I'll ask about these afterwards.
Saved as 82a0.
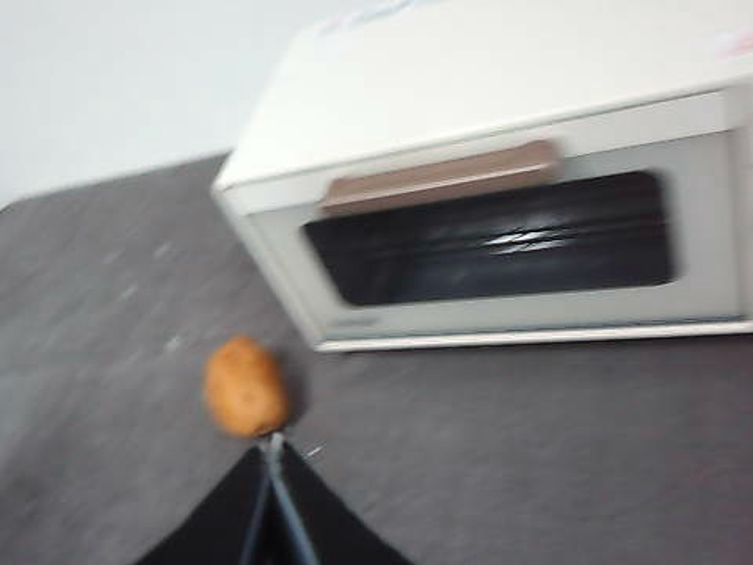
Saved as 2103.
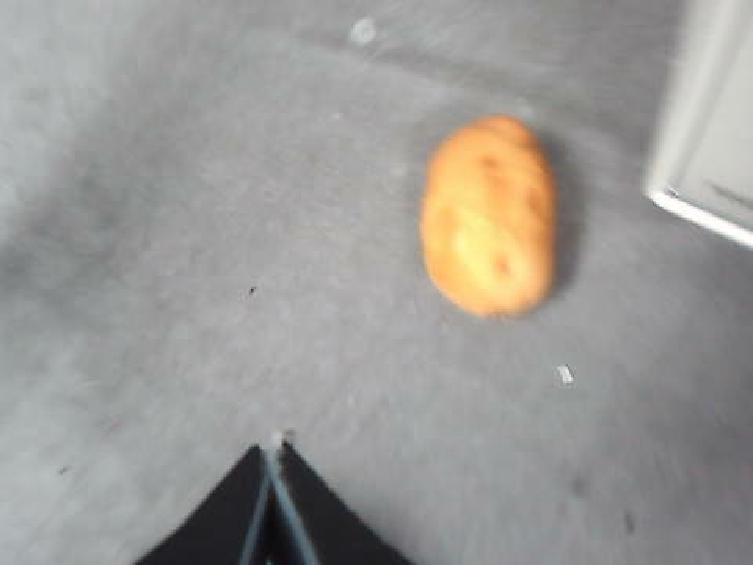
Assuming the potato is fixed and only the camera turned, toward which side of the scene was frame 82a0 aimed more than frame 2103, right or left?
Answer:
right
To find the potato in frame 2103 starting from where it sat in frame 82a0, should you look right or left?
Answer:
right
